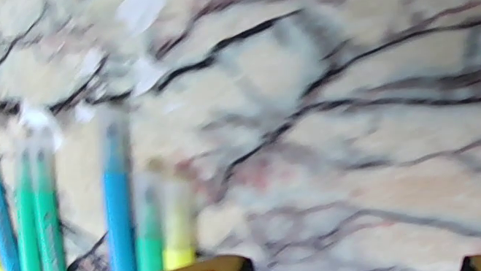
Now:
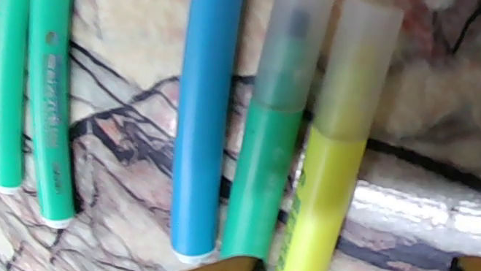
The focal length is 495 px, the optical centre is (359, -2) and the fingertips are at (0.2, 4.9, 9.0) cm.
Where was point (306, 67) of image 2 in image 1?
[155, 216]
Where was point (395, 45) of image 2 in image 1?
[192, 201]
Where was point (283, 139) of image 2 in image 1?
[154, 252]
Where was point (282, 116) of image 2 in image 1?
[151, 241]
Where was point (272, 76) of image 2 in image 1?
[143, 223]
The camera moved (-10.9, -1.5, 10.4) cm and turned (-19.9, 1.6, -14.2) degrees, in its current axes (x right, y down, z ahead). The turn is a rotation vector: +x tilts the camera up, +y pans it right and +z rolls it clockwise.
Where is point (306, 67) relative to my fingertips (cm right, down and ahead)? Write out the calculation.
Same point in image 1: (155, 216)
Lens distortion: too large to triangulate
Estimated depth ~ 12.8 cm
Right of the camera = (x - centre x) * depth / focal length = (306 - 359) * 12.8 / 495 = -1.4 cm
Down from the camera = (y - centre y) * depth / focal length = (67 - (-2)) * 12.8 / 495 = 1.8 cm
From the fingertips = (right, down, depth) - fingertips = (-1.4, 1.8, 12.8) - (0.2, 4.9, 9.0) = (-1.6, -3.1, 3.8) cm
Between the fingers? no
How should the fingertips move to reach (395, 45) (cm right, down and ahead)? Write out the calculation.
Same point in image 1: (192, 201)
Lens distortion: too large to triangulate
Estimated depth ~ 13.0 cm
Right of the camera = (x - centre x) * depth / focal length = (395 - 359) * 13.0 / 495 = 0.9 cm
Down from the camera = (y - centre y) * depth / focal length = (45 - (-2)) * 13.0 / 495 = 1.2 cm
From the fingertips = (right, down, depth) - fingertips = (0.9, 1.2, 13.0) - (0.2, 4.9, 9.0) = (0.7, -3.7, 4.0) cm
Between the fingers? no
